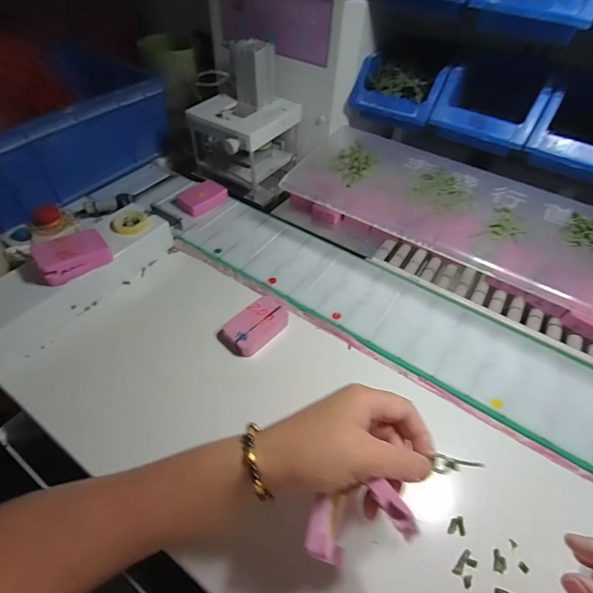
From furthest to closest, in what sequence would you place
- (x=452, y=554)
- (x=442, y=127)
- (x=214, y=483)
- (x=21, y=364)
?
(x=442, y=127) > (x=21, y=364) > (x=452, y=554) > (x=214, y=483)

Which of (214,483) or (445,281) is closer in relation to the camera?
(214,483)

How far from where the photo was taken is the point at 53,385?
1.295ft

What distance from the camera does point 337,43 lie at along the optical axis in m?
0.49

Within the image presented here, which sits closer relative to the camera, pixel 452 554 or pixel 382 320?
pixel 452 554

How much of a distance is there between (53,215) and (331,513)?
48.6cm

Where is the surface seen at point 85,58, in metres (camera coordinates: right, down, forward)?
(-0.375, -0.424, 0.633)

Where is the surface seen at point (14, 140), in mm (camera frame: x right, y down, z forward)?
(-353, -195, 446)

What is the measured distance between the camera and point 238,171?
23.23 inches

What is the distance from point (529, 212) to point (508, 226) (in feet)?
0.18

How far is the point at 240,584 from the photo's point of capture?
0.27 metres

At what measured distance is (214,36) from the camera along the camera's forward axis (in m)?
0.58

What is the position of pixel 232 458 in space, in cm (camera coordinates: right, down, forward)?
(-4.0, 10.1, 22.2)

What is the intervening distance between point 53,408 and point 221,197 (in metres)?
0.35

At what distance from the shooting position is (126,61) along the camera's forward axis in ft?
2.30

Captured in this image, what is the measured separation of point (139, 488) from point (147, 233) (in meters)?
0.33

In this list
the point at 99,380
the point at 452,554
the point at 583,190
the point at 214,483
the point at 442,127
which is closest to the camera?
the point at 214,483

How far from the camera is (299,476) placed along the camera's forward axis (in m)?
0.22

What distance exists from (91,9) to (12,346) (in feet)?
1.99

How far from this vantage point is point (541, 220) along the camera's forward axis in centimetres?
41.1

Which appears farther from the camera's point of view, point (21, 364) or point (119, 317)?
point (119, 317)

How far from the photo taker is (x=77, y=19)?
1.979 ft

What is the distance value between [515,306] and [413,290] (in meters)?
0.14
